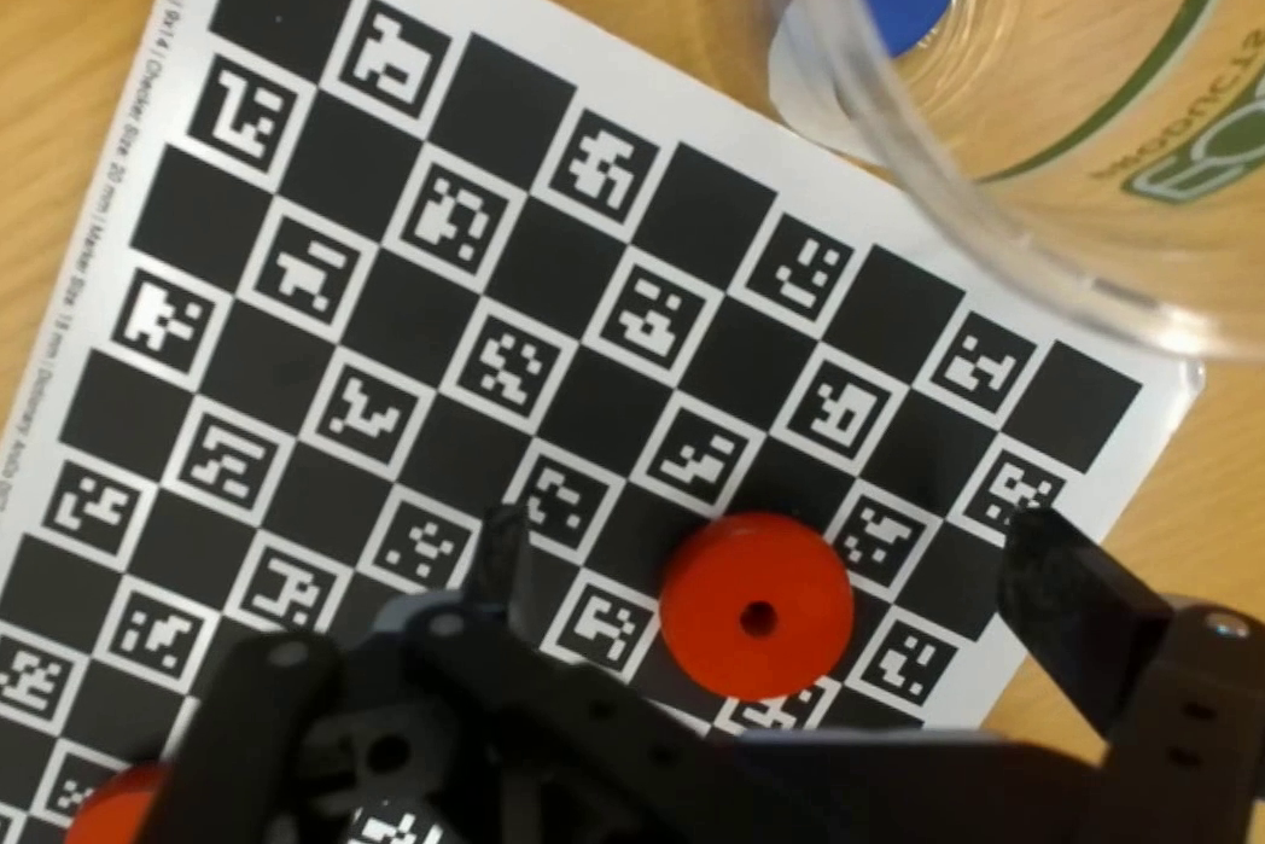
Grasp planning: width of the orange disc at (x=757, y=606)? Report lengths in millimeters. Number only.
37
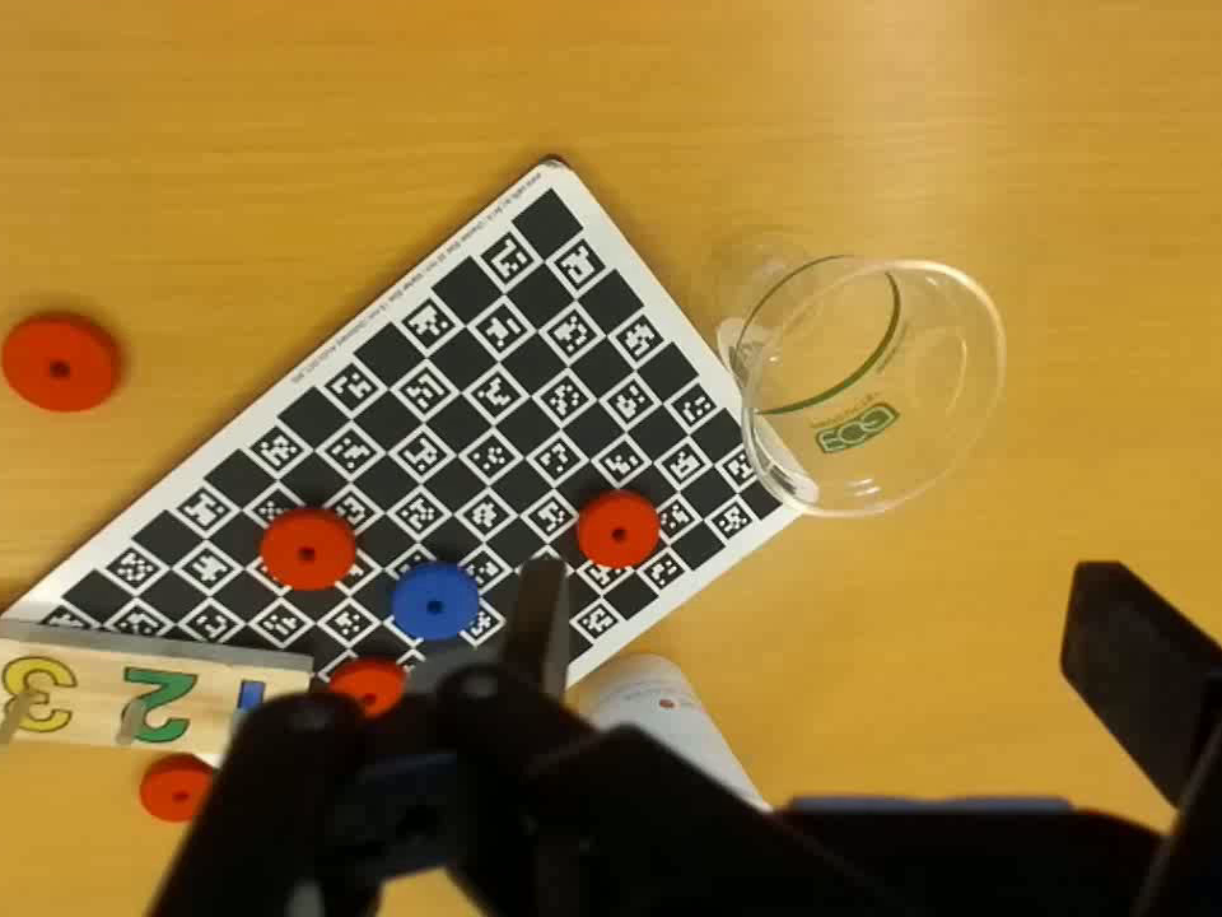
Grasp planning: width of the blue disc at (x=433, y=594)? Report lengths in millimeters. Number only.
37
